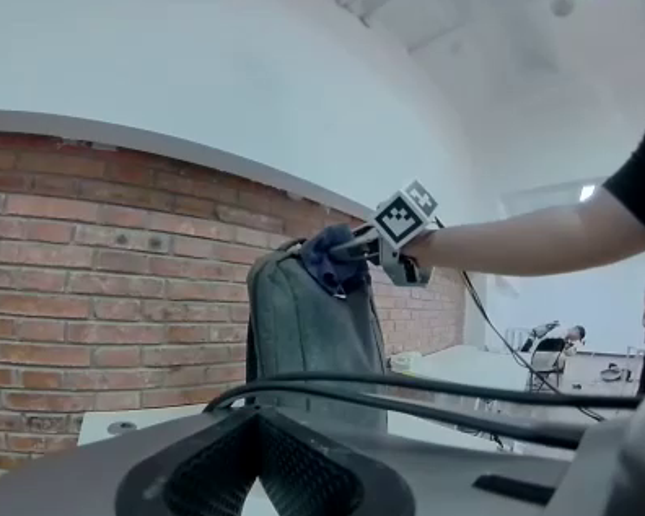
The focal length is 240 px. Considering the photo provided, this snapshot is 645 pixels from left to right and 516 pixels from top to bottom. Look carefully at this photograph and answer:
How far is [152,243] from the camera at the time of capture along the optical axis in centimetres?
51.2

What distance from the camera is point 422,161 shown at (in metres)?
1.281

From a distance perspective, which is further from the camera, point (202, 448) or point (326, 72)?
point (326, 72)

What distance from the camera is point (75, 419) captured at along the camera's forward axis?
301mm

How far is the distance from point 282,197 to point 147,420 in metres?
0.773

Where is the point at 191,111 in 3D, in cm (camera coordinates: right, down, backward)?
(-27.9, -35.5, -48.1)

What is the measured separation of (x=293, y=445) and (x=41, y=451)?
739 mm

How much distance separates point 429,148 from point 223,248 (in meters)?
1.283

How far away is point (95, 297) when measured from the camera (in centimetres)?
39.5

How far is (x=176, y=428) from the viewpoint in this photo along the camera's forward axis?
66 millimetres

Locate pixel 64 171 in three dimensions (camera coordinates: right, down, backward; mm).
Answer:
(-584, -238, -368)

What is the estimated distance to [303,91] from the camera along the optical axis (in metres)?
0.735

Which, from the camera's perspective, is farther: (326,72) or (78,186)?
(326,72)

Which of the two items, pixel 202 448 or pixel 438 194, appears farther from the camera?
pixel 438 194

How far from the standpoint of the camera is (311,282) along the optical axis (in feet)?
1.424

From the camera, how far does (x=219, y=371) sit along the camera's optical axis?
1.934 ft

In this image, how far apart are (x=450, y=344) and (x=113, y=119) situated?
2283 millimetres

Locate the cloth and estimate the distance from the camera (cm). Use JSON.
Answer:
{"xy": [329, 254], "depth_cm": 47.1}

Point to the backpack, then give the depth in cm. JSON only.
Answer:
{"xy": [311, 341], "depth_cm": 36.5}
